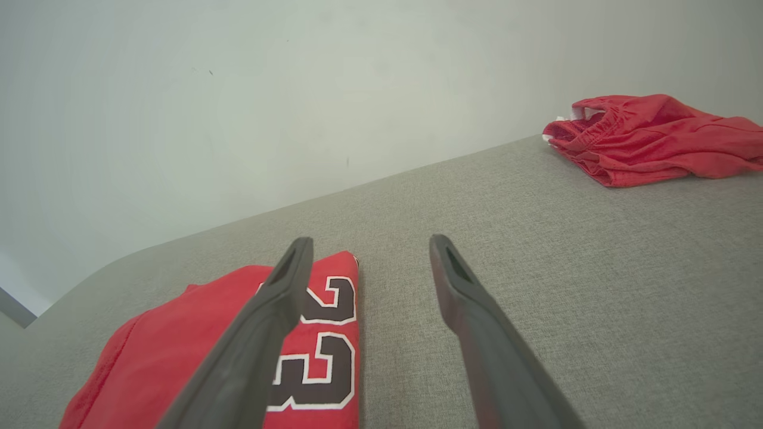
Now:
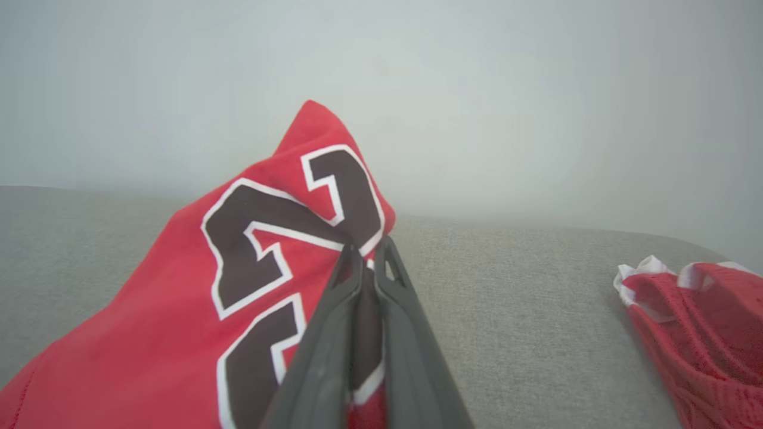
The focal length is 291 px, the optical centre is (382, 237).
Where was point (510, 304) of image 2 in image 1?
[486, 168]
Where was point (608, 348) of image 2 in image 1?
[543, 164]
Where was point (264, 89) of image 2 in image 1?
[301, 127]
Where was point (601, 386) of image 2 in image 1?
[539, 176]
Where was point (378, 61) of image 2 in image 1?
[368, 84]
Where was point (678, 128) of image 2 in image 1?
[577, 54]
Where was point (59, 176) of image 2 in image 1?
[165, 242]
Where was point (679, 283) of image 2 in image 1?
[571, 119]
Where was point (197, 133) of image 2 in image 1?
[261, 174]
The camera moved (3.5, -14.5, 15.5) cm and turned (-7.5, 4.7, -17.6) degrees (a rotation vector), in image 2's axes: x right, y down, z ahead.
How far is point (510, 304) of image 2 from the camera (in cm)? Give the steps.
In image 1: (486, 168)
Lens distortion: small
Corrected for the turn = (486, 168) rotated by (7.5, -4.7, 17.6) degrees = (485, 161)
Disparity in y = 161 - 304 = -143 px
Pixels from centre = 161 - 237 = -76 px
Depth = (focal length * move down - pixels from centre * move ahead) / disparity = (291 * (-14.5) - (-76) * 15.5) / (-143) = (-4219.5 - (-1178)) / (-143) = -3041.5 / (-143) = 21.3 cm
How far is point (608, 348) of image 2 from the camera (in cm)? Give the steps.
In image 1: (543, 164)
Lens distortion: small
Corrected for the turn = (543, 164) rotated by (7.5, -4.7, 17.6) degrees = (537, 176)
Disparity in y = 176 - 348 = -172 px
Pixels from centre = 176 - 237 = -61 px
Depth = (focal length * move down - pixels from centre * move ahead) / disparity = (291 * (-14.5) - (-61) * 15.5) / (-172) = (-4219.5 - (-945.5)) / (-172) = -3274 / (-172) = 19.0 cm
